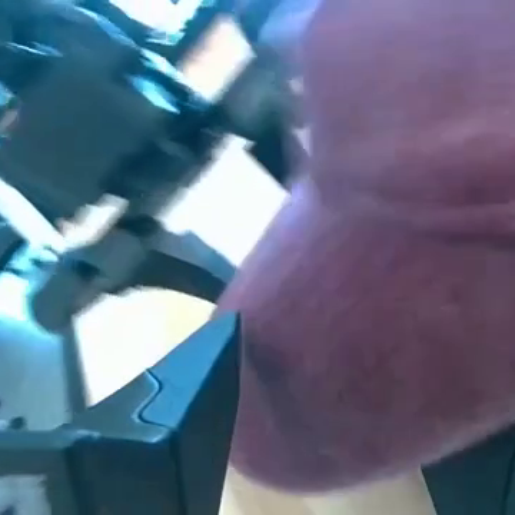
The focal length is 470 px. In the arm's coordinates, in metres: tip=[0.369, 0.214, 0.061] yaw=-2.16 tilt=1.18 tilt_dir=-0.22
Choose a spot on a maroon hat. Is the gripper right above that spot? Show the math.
Maroon hat: at (441, 328)
Going straight down, the gripper lands at: (460, 422)
Gap right in the image ≈ 0.031 m, ignoring height (the point only appears left of the landing spot because of the viewpoint)
Gap up in the image ≈ -0.013 m, ignoring height (the point only appears above the landing spot because of the viewpoint)
Image right, in the arm's axes = (cos(yaw), sin(yaw)) = (cos(-2.16), sin(-2.16)) = (-0.556, -0.831)
Image up, in the arm's axes = (-sin(yaw), cos(yaw)) = (0.831, -0.556)
Move = gap right × image right + gap up × image up = 0.031 × (-0.556, -0.831) + (-0.013) × (0.831, -0.556) = (-0.028, -0.019) m
Target = tip + move = (0.369, 0.214) + (-0.028, -0.019) = (0.341, 0.195) m
Distance to move = √((-0.028)² + (-0.019)²) = 0.034 m
Lined up (within 0.02 m)? 0.034 ≥ 0.02, so no
